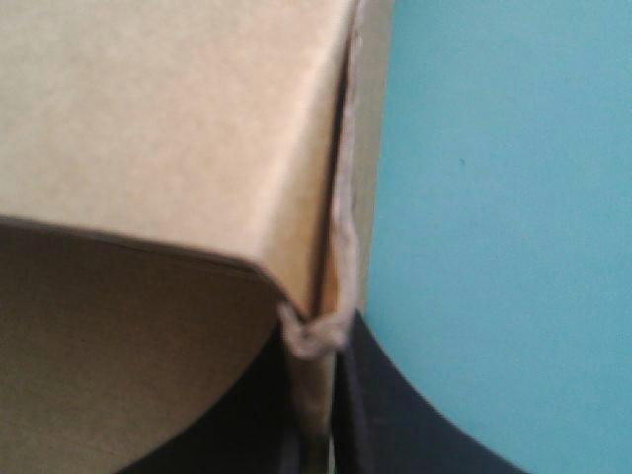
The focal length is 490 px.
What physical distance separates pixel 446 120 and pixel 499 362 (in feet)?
0.477

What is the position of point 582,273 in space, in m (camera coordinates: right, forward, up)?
(0.139, 0.257, -0.031)

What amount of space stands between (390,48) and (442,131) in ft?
0.241

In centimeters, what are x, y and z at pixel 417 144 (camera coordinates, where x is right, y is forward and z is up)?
(6.3, 30.0, 4.3)

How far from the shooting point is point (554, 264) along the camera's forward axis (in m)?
0.261

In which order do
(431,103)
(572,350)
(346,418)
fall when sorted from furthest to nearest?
1. (431,103)
2. (572,350)
3. (346,418)

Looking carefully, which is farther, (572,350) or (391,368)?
(572,350)

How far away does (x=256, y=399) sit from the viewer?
3.09 inches

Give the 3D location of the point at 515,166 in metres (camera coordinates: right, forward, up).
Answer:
(0.117, 0.286, 0.028)

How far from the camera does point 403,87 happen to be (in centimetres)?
31.8

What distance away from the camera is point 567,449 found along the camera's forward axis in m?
0.225

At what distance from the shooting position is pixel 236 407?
0.076 meters

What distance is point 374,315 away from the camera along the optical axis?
0.260m

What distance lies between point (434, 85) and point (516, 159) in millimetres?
72

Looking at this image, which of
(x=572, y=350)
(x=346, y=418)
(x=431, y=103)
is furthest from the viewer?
(x=431, y=103)

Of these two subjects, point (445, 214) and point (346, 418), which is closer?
point (346, 418)

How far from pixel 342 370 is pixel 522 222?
0.213 m

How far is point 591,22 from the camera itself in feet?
1.054

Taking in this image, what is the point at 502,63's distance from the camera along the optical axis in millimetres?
316

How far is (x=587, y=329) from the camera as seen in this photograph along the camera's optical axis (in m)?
0.245

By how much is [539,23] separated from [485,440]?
260mm

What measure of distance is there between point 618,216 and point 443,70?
135 millimetres

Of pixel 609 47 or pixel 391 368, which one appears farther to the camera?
pixel 609 47
